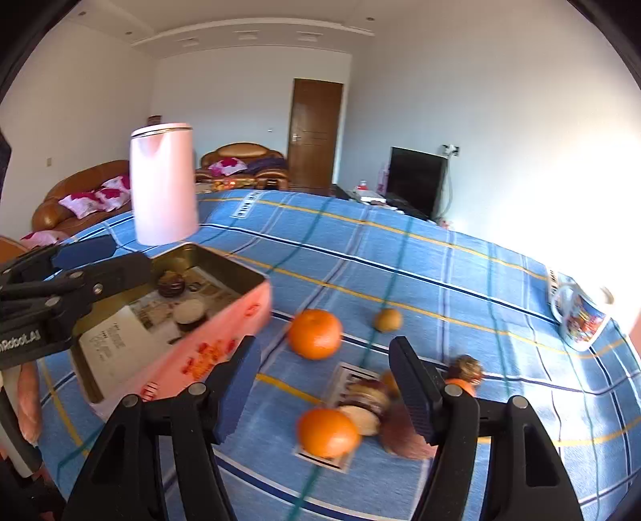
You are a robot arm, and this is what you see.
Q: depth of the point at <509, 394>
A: approximately 0.17 m
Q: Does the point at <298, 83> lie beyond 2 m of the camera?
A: yes
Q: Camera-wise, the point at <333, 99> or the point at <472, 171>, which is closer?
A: the point at <472, 171>
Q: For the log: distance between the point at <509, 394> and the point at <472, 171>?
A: approximately 1.51 m
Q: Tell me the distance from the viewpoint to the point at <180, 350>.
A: approximately 0.15 m
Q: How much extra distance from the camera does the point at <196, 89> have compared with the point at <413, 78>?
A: approximately 1.19 m
